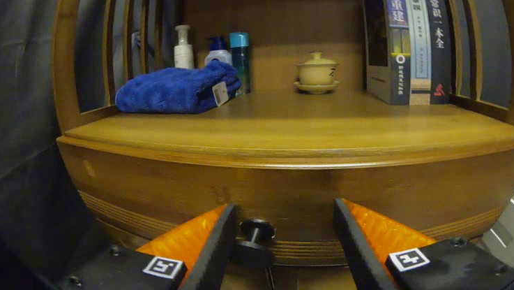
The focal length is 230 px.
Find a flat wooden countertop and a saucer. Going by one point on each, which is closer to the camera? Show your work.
Flat wooden countertop: pixel (291, 130), depth: about 20.2 cm
Saucer: pixel (316, 90), depth: about 41.8 cm
Depths: 20.2 < 41.8
Answer: flat wooden countertop
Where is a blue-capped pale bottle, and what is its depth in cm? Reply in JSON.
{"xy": [217, 52], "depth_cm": 47.3}
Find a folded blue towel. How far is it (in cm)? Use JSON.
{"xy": [177, 91], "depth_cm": 27.8}
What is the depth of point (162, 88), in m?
0.283
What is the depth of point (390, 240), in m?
0.088
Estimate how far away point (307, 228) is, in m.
0.152
